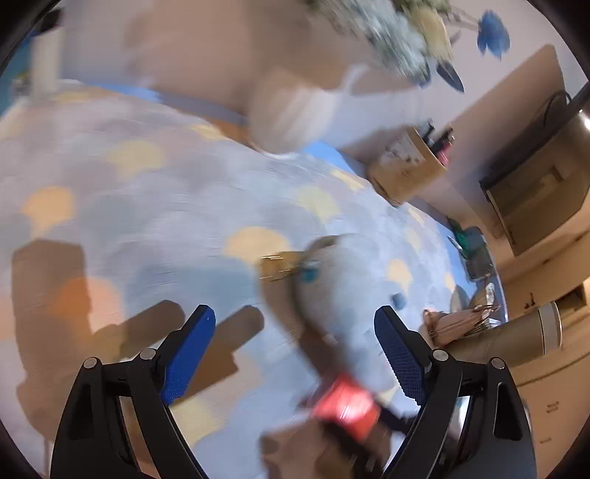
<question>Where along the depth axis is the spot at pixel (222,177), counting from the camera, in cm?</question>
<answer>19.2 cm</answer>
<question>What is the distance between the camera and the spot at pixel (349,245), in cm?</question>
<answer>15.6 cm</answer>
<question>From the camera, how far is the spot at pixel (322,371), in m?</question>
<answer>0.158 m</answer>
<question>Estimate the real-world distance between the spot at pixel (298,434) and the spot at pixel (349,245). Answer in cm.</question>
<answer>14.7 cm</answer>
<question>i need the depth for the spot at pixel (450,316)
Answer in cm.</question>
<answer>24.8 cm</answer>
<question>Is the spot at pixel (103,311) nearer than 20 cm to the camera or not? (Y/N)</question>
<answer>Y</answer>
